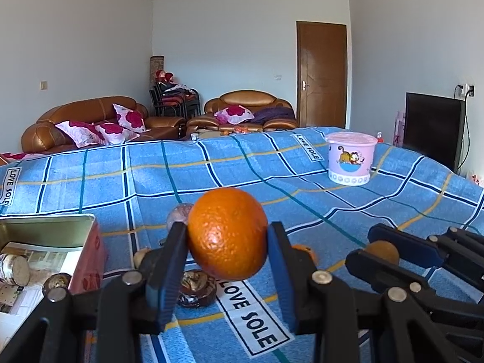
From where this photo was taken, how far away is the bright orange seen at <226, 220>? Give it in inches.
4.3 inches
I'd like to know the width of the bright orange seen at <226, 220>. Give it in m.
0.035 meters
